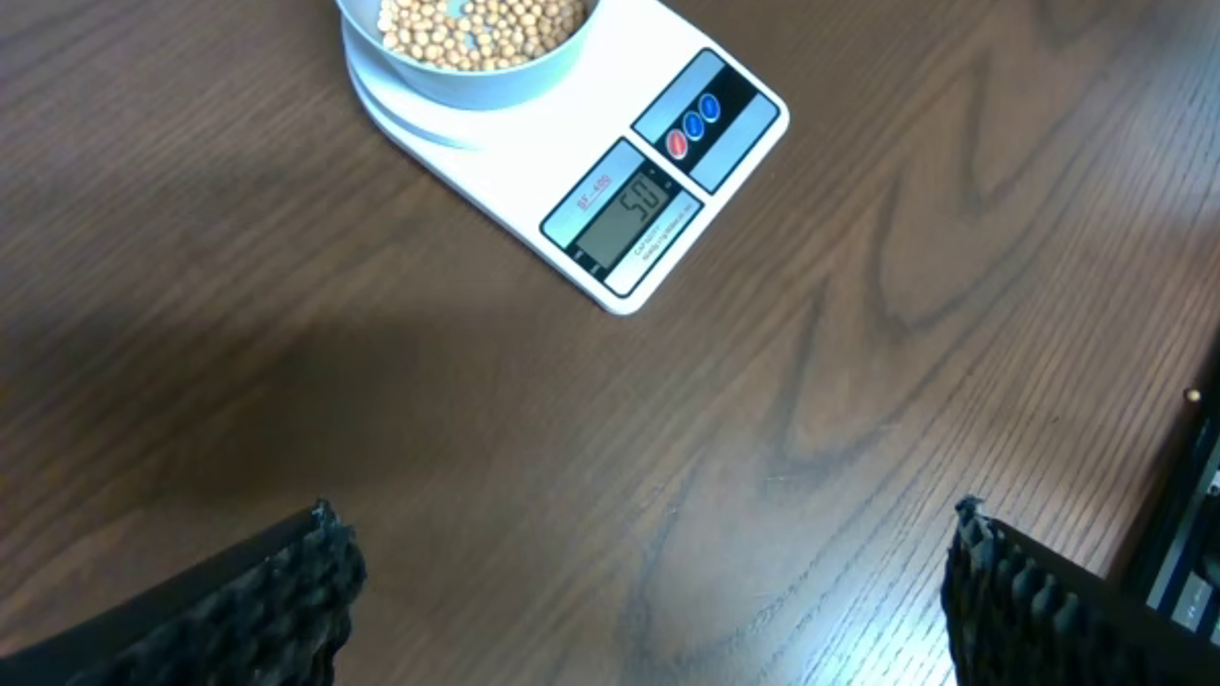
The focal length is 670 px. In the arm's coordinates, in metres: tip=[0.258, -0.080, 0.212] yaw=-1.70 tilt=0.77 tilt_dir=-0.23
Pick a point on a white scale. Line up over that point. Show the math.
White scale: at (635, 137)
Where the gripper would land: (608, 538)
Gap right in the picture ≈ 0.007 m
Gap up in the picture ≈ 0.196 m
Picture right, in the arm's axes = (cos(yaw), sin(yaw)) = (cos(-1.70), sin(-1.70)) = (-0.129, -0.992)
Picture up, in the arm's axes = (-sin(yaw), cos(yaw)) = (0.992, -0.129)
Move = gap right · picture right + gap up · picture up = 0.007 · (-0.129, -0.992) + 0.196 · (0.992, -0.129) = (0.194, -0.032) m
New position = tip + move = (0.258, -0.080) + (0.194, -0.032) = (0.452, -0.112) m
Distance to move = √(0.194² + (-0.032)²) = 0.197 m
Lined up already (within 0.02 m)? 0.197 ≥ 0.02, so no
